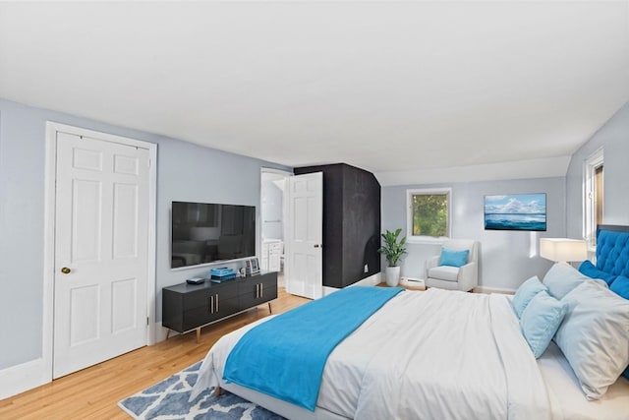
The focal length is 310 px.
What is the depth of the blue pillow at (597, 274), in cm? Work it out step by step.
Endpoints: (580, 264), (612, 282)
Actual size: about 29.9 cm
Size in pixels = sqrt((612 - 580)^2 + (282 - 264)^2) = 37 px
Distance = focal length * actual size / size in pixels = 310 * 29.9 / 37 = 250.5 cm
